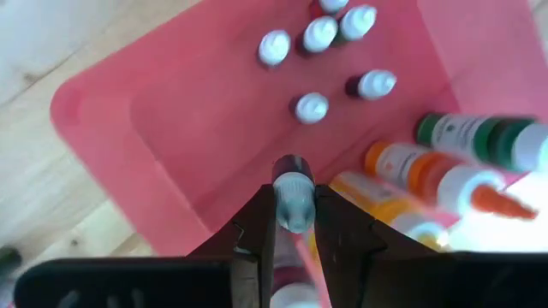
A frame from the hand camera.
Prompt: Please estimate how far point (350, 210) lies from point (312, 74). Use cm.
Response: ~15.1 centimeters

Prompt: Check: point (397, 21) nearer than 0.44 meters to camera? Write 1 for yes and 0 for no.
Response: 1

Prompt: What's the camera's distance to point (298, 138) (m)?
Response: ~0.219 meters

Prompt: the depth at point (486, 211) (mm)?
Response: ~134 millimeters

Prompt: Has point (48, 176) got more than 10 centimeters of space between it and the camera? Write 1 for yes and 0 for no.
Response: 1

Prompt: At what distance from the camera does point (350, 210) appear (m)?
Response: ~0.083 meters

